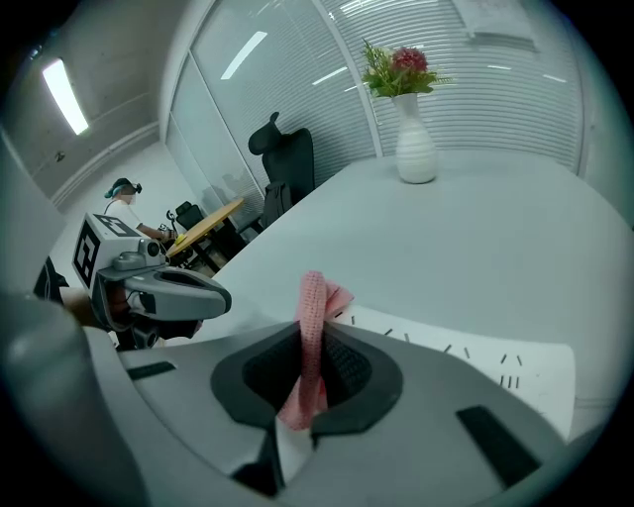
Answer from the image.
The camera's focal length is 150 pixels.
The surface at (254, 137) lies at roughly 79.3 cm from the camera.
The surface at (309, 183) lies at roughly 79.7 cm from the camera.
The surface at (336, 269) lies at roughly 20.2 cm from the camera.
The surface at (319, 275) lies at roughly 9.9 cm from the camera.
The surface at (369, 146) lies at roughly 66.9 cm from the camera.
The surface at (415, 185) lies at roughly 30.0 cm from the camera.
